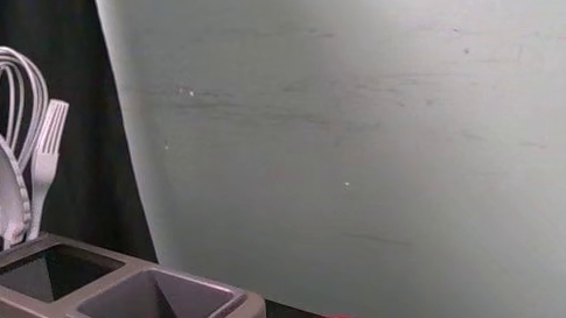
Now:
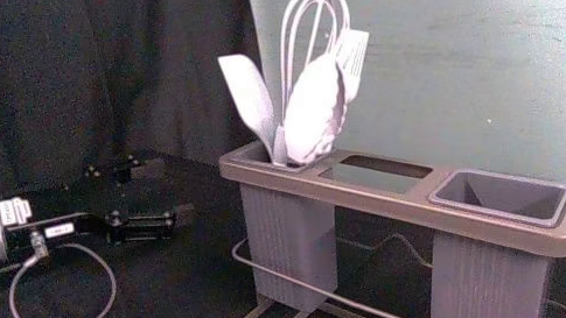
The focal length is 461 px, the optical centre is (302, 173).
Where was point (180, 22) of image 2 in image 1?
hidden
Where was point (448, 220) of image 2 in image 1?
out of view
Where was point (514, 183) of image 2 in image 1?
[196, 286]
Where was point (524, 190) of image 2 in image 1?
[206, 294]
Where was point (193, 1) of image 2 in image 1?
[46, 55]
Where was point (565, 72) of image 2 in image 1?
[410, 136]
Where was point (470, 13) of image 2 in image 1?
[321, 76]
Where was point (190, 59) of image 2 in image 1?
hidden
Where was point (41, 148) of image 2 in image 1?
out of view
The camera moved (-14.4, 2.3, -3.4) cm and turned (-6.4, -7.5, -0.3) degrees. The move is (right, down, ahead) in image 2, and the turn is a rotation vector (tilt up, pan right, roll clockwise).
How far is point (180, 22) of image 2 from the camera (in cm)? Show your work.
In image 1: hidden, so can't triangulate
Estimated depth ~ 90.6 cm
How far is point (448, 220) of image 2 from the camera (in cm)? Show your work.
In image 1: out of view, so can't triangulate
Estimated depth ~ 24.0 cm
